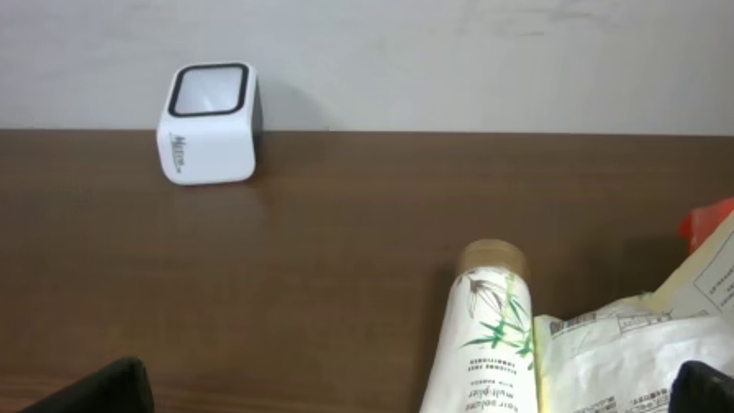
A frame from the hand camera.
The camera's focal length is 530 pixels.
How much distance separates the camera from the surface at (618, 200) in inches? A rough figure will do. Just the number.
18
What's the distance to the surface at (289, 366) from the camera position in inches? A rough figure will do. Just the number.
13
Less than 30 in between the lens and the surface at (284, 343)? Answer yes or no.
Yes
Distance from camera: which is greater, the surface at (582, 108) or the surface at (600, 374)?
surface at (582, 108)
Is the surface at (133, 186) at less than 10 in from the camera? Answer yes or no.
No
